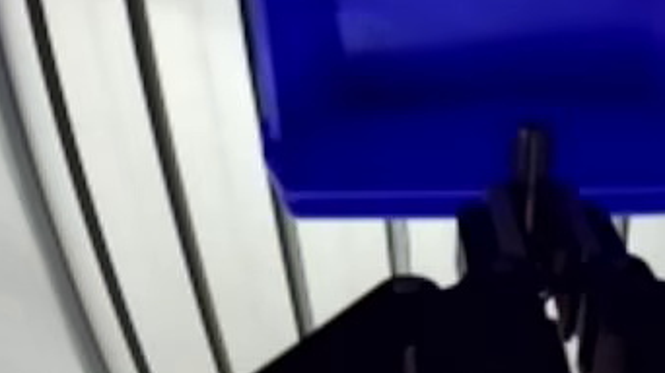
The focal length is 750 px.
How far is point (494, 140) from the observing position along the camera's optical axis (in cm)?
26.4

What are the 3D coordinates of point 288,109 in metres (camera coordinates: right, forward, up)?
(-0.016, 0.275, 0.028)

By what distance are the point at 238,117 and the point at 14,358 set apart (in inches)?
8.47

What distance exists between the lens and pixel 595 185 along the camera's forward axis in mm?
233

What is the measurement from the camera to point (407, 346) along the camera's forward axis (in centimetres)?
12.4

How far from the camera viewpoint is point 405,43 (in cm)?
28.8

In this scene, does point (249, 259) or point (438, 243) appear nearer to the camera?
point (438, 243)

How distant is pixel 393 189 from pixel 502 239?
9.7 cm

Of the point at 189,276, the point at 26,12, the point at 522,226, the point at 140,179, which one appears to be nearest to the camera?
the point at 522,226

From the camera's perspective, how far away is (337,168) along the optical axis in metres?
0.259

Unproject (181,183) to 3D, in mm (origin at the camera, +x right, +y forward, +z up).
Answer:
(-70, 345, 1)

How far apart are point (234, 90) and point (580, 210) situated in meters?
0.185

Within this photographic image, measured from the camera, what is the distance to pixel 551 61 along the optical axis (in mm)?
281

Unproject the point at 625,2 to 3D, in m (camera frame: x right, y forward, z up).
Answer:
(0.112, 0.265, 0.070)

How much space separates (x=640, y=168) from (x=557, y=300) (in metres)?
0.110

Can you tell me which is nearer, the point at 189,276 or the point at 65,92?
the point at 65,92

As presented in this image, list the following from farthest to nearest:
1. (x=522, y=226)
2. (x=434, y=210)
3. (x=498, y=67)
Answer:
(x=498, y=67), (x=434, y=210), (x=522, y=226)

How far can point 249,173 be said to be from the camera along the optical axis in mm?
329

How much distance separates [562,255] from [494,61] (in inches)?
5.95

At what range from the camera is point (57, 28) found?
30.7cm

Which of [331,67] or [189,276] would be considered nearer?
[331,67]

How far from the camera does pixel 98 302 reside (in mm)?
385
